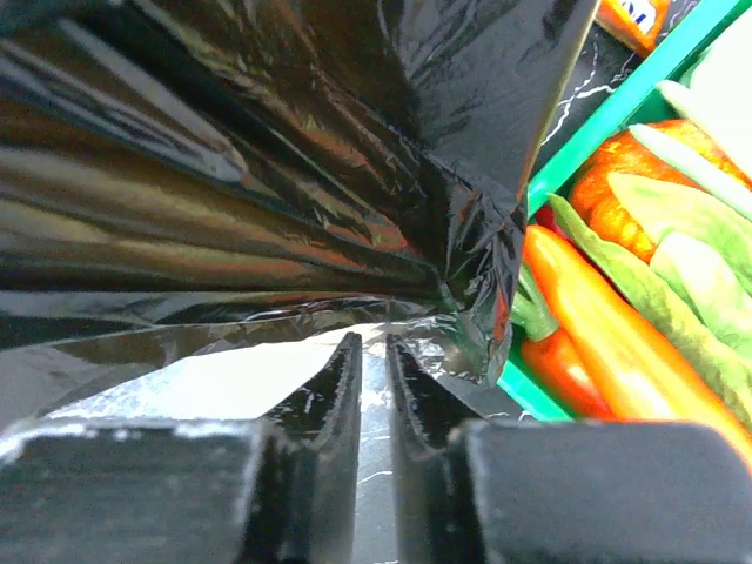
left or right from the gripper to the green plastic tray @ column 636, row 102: right
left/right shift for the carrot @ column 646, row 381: 12 cm right
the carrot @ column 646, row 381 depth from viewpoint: 20 cm
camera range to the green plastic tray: 20 cm
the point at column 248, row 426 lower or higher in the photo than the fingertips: lower
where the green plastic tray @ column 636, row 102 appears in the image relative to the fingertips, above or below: above
